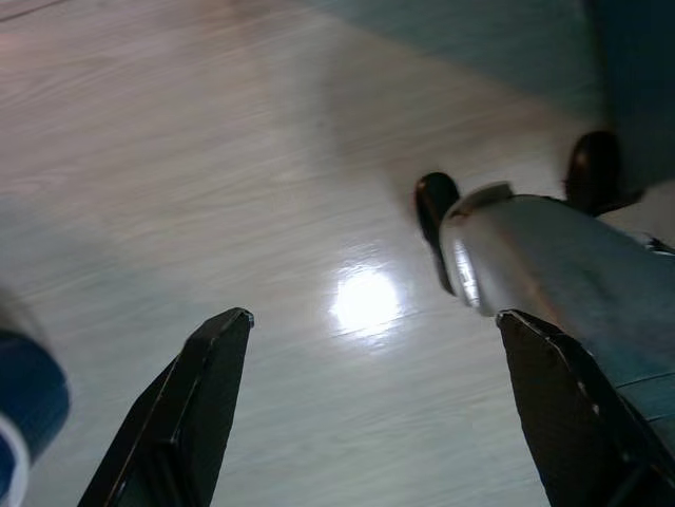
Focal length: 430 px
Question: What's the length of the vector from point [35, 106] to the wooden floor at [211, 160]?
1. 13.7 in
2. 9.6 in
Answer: 2.

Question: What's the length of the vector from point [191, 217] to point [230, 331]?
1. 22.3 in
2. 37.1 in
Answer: 1.

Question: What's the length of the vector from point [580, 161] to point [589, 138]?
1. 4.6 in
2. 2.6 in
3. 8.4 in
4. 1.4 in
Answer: 4.

